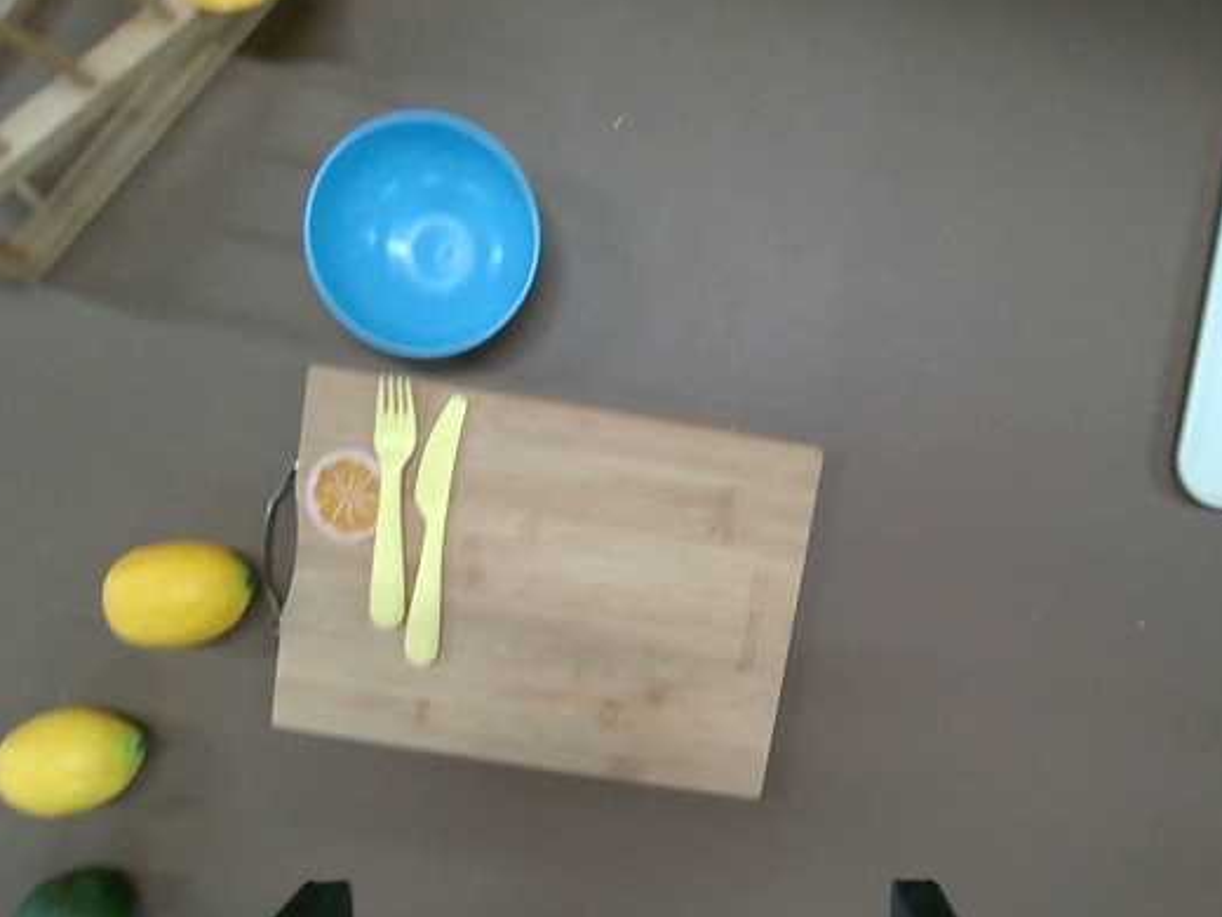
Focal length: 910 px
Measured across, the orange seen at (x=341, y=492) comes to 4.7 cm.
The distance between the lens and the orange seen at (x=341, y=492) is 57.4 cm.
